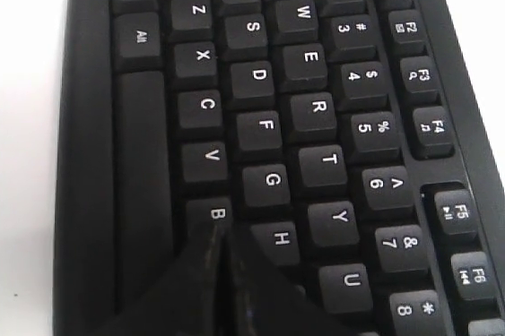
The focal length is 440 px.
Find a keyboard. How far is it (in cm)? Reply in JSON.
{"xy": [288, 97], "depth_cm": 15.1}
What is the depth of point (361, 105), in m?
0.151
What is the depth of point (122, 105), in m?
0.152
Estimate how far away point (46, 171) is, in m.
0.161
